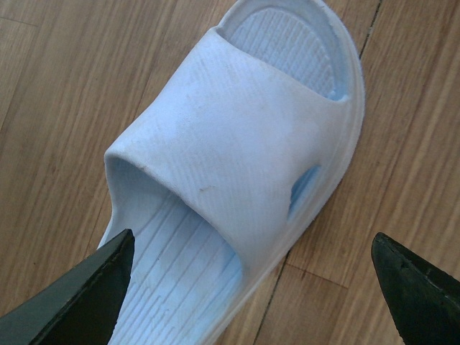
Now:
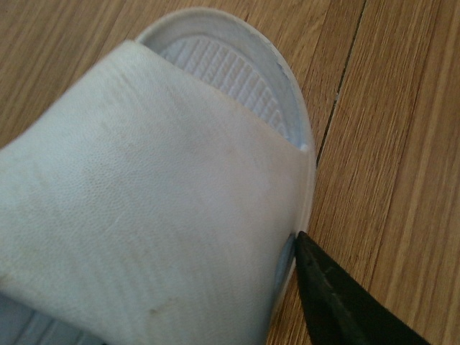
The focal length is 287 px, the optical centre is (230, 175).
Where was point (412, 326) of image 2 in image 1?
[420, 216]
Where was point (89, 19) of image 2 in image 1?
out of view
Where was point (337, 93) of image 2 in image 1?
[371, 27]
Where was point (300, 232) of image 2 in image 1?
on the gripper
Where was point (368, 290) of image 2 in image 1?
[385, 188]
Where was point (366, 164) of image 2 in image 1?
[392, 88]
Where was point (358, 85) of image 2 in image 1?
[391, 18]
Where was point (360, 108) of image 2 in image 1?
[391, 39]
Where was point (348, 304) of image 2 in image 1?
on the gripper
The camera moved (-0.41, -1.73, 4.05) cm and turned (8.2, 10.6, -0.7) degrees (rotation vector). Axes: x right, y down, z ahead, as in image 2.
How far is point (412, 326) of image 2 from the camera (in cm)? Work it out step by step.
In image 1: (420, 216)
Lens distortion: small
With the camera's turn undone = (420, 216) rotated by (-8.2, -10.6, 0.7) degrees = (355, 255)
Parallax in y = 255 - 326 = -71 px
Pixels from centre = 255 - 175 = 80 px
Depth = (focal length * move down - pixels from centre * move ahead) / parallax = (287 * (-1.73) - 80 * 4.05) / (-71) = (-496.51 - 324) / (-71) = -820.51 / (-71) = 11.6 cm
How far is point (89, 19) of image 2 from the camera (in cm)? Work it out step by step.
In image 1: out of view, so can't triangulate
Depth: about 14.3 cm
